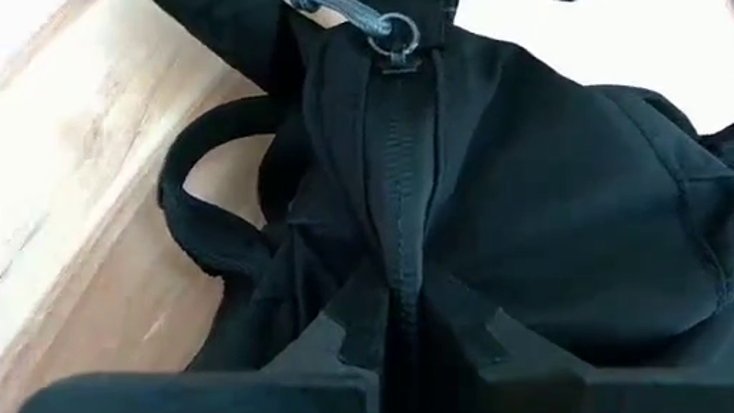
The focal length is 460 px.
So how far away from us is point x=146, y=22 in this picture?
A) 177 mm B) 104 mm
A

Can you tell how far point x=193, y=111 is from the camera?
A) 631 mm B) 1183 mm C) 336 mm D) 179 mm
D

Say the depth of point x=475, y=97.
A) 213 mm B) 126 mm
B

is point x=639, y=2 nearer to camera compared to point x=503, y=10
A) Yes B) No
B

